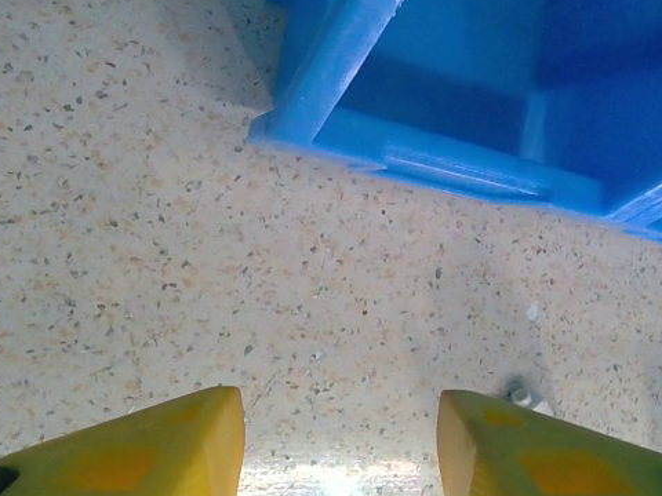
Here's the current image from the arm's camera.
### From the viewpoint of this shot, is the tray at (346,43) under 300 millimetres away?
yes

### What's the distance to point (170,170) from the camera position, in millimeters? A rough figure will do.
204 millimetres

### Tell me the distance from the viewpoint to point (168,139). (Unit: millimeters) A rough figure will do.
202 millimetres

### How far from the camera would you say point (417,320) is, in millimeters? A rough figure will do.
254 millimetres

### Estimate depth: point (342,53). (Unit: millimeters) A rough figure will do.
131 millimetres

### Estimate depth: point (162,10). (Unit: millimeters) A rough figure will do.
196 millimetres

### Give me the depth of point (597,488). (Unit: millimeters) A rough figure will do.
67 millimetres

